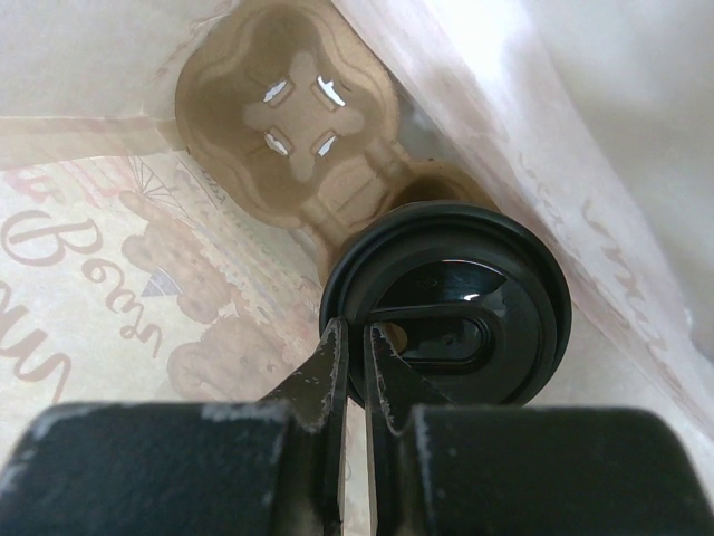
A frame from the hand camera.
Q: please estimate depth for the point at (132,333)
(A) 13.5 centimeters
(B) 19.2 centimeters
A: A
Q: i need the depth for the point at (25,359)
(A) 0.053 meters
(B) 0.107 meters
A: B
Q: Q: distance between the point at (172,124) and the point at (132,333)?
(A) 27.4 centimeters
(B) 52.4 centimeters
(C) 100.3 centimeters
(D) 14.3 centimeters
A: D
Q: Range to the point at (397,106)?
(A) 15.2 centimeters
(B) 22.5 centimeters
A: B
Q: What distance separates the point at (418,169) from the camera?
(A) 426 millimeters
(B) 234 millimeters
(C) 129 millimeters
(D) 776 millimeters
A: B
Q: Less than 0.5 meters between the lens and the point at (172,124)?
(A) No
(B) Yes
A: B
